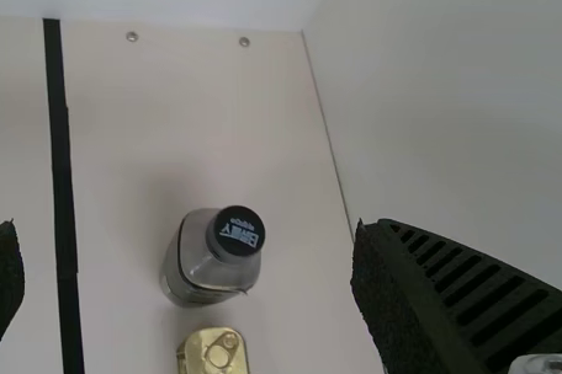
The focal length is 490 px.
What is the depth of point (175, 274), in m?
0.392
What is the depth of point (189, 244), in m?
0.365
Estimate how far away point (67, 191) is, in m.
0.483
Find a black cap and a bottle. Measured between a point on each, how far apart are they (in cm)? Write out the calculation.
Black cap: pixel (239, 229), depth ≈ 33.8 cm
Bottle: pixel (212, 260), depth ≈ 35.0 cm
Gap in the image plane ≈ 3.0 cm
Depth gap = 35.0 − 33.8 = 1.2 cm
Straight-line distance = √(gap in the image plane² + depth gap²) = √(3.0² + 1.2²) = 3.2 cm
